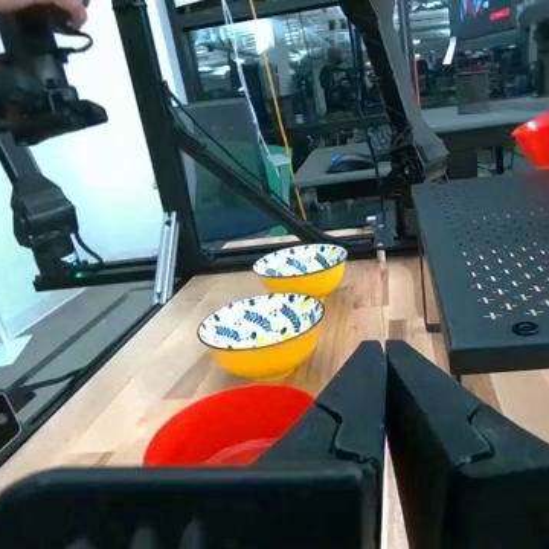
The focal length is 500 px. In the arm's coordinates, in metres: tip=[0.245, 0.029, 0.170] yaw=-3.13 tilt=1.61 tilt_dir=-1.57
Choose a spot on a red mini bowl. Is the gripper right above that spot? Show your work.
Red mini bowl: pixel (224, 429)
Spot straight below the gripper: (406, 492)
Gap right in the image ≈ -0.124 m
Gap up in the image ≈ 0.223 m
Image right, in the arm's axes = (cos(yaw), sin(yaw)) = (cos(-3.13), sin(-3.13)) = (-1.000, -0.012)
Image up, in the arm's axes = (-sin(yaw), cos(yaw)) = (0.012, -1.000)
Move = gap right * image right + gap up * image up = -0.124 * (-1.000, -0.012) + 0.223 * (0.012, -1.000) = (0.127, -0.222) m
New position = tip + move = (0.245, 0.029) + (0.127, -0.222) = (0.372, -0.193) m
Distance to move = sqrt(0.127^2 + (-0.222)^2) = 0.256 m
Lined up (within 0.02 m)? 0.256 >= 0.02, so no
